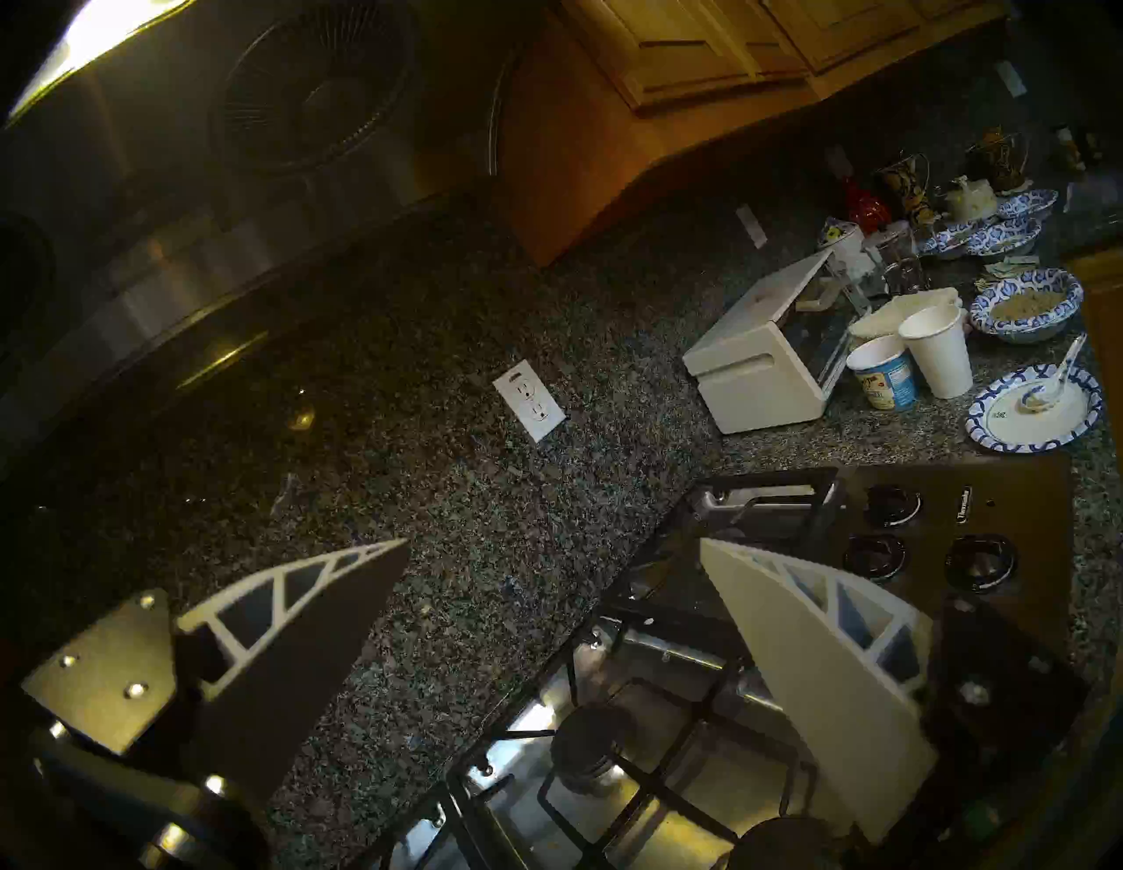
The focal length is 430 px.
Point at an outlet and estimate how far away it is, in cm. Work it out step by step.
Position in the image: (527, 400)
Edge pixels: (508, 370), (552, 431)
Size in the image = sqrt((552 - 508)^2 + (431 - 370)^2) = 75 px
True size ≈ 11.4 cm
Depth = focal length * true size / size in the image = 430 * 11.4 / 75 = 65.4 cm
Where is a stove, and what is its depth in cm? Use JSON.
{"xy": [667, 759], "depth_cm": 33.8}
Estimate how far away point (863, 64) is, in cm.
70.1
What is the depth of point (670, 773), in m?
0.33
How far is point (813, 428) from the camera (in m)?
0.66
